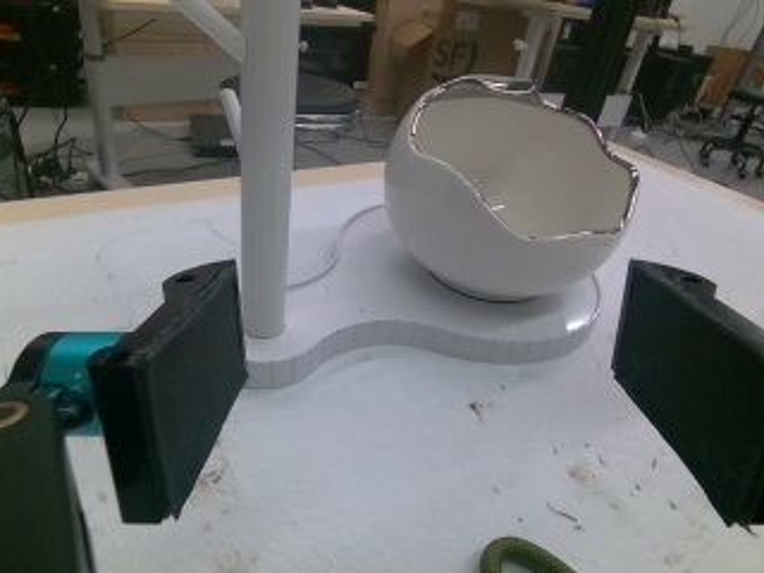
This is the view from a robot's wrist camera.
(1) Planning a pinch grasp on the bowl @ <512, 187>: how wide is it, in centimeters? Answer in JSON.
Solution: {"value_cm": 12}
(2) The bowl @ <512, 187> — depth, in centimeters? Answer in JSON.
Solution: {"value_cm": 34}
